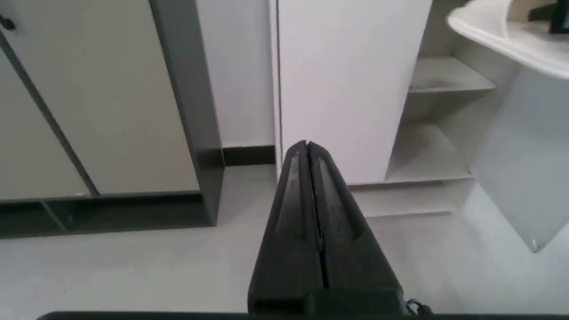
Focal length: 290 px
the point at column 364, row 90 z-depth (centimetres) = 52.7
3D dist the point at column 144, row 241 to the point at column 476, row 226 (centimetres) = 83.2
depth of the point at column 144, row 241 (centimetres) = 71.7
